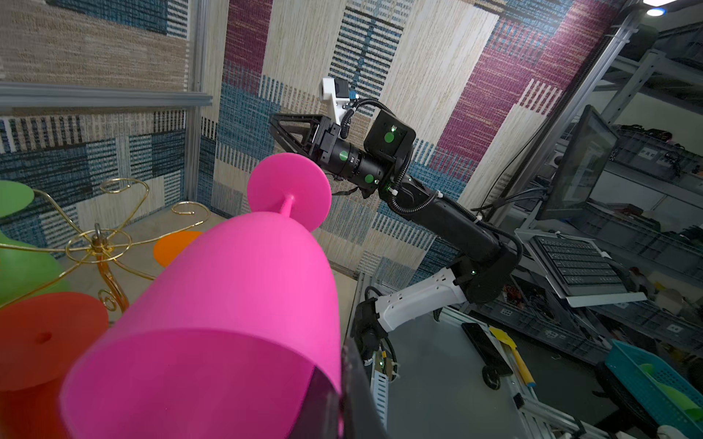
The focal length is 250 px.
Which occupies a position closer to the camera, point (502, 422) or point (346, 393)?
point (346, 393)

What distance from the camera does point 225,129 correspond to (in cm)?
85.5

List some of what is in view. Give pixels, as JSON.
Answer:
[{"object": "pink wine glass", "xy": [243, 304]}, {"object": "wine glass rack", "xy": [97, 243]}]

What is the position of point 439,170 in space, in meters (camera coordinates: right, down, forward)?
(0.309, -0.118, 0.742)

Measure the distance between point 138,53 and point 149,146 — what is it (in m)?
0.243

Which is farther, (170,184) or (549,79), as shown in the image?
(170,184)

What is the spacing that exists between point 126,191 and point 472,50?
40.44 inches

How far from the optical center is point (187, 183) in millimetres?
950

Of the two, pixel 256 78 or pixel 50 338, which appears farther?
pixel 256 78

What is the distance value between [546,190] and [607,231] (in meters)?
1.892

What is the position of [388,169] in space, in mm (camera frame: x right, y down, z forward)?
(89, -71, 434)

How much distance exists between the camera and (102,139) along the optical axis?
622 mm

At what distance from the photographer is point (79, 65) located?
52.0cm

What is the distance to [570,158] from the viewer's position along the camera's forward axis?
504 mm

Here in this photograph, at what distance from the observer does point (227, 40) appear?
74.2cm

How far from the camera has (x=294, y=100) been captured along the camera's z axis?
76.0 centimetres

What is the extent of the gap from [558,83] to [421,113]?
1.074 feet

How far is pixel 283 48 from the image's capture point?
711mm
